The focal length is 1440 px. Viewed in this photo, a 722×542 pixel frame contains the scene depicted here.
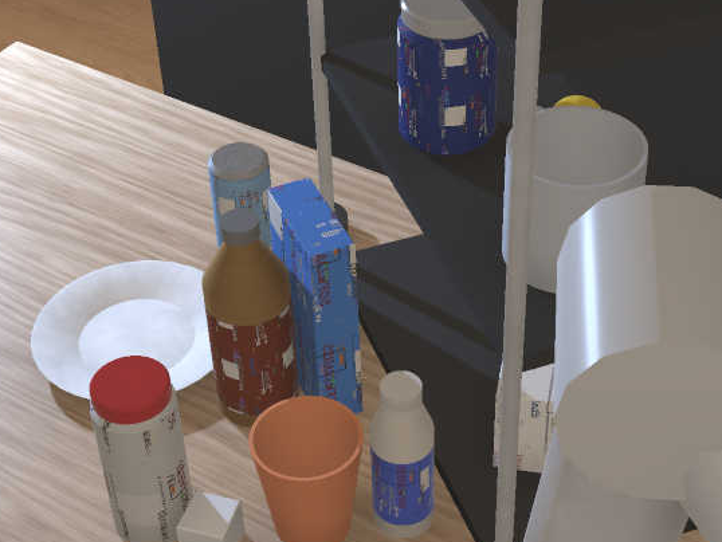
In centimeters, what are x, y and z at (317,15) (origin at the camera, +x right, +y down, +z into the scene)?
(-3.5, -20.5, 114.4)

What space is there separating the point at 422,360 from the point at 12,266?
409 millimetres

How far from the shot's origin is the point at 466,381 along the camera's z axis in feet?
3.911

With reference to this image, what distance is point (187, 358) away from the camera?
4.049 feet

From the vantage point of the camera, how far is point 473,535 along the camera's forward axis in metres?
1.086

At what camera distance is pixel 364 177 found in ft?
4.695

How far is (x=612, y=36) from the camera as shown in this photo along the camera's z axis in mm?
764

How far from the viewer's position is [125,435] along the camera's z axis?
3.278ft

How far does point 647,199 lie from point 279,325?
58.9 cm

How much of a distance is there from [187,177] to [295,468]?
43.6cm

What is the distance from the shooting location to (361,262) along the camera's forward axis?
1.311 meters

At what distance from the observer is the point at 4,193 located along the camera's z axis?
1.430m

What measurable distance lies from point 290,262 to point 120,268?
254 mm

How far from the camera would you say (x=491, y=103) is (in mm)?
1044

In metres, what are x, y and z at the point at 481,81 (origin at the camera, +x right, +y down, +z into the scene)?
(0.085, -0.135, 1.018)

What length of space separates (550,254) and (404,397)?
159 mm

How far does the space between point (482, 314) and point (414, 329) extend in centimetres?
31.3

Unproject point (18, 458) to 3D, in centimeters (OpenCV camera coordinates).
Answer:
(-27.7, 15.1, 116.2)
